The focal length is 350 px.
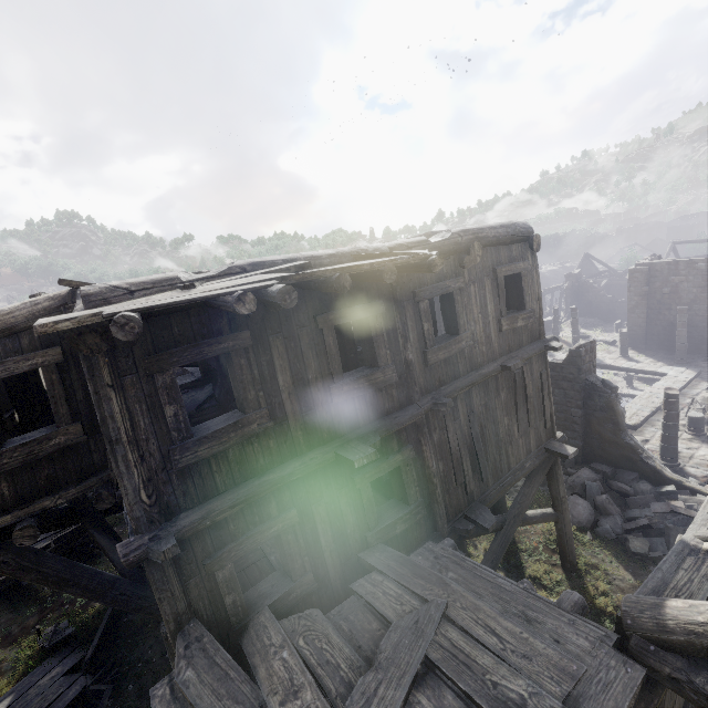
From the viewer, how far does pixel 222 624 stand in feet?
15.8

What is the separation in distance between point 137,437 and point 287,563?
2.93 meters

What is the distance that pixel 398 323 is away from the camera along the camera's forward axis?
6.35 metres

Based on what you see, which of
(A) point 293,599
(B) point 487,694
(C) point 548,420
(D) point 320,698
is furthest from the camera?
(C) point 548,420

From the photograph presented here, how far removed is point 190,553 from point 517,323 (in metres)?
7.63

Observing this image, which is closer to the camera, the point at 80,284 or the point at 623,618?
the point at 623,618

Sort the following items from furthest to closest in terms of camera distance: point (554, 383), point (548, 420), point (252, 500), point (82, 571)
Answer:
point (554, 383)
point (548, 420)
point (82, 571)
point (252, 500)

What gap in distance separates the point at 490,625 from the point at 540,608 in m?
0.62

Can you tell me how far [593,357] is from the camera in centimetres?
1422

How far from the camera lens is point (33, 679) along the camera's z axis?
827 centimetres

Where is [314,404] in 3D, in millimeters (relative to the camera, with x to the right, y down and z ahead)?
(-610, 782, 5500)

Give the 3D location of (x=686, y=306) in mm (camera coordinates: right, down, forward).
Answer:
(22332, -3158, 23781)

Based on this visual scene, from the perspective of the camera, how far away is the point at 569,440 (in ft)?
49.0

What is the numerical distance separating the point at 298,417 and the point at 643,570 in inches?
461

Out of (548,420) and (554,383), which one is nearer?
(548,420)

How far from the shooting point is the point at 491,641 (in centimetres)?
374

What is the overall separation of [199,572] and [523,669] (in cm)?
384

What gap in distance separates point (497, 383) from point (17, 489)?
881cm

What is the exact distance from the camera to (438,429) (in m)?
7.01

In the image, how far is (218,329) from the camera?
4.66 meters

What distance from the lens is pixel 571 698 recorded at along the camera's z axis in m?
3.11

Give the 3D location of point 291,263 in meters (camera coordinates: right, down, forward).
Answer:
(-0.87, -1.26, 4.95)

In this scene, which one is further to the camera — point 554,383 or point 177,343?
point 554,383
